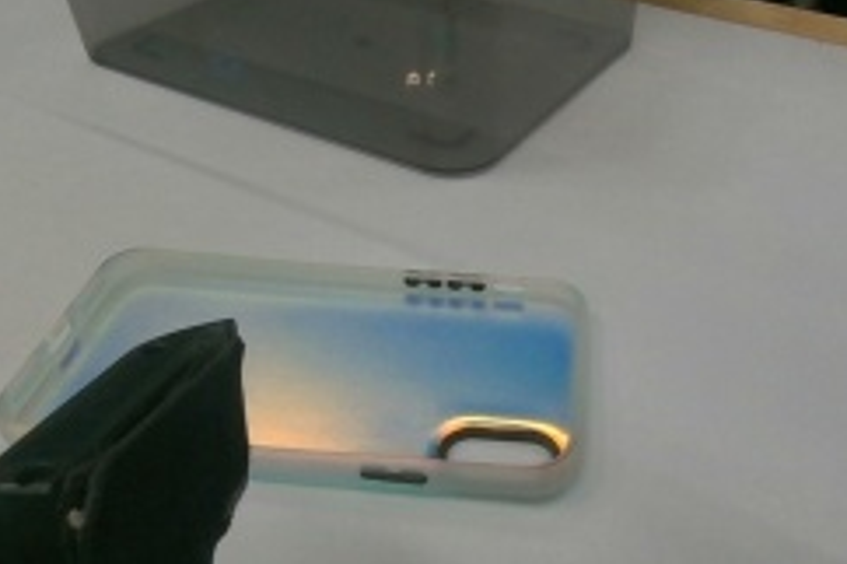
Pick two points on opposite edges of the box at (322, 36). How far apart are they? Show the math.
Actual size ~ 25.0 cm
Opposite edges: (82, 36), (628, 36)
Size in pixels = 628 - 82 = 546 px
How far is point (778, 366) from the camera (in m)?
0.21
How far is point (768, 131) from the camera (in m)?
0.31
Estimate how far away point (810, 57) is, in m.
0.37
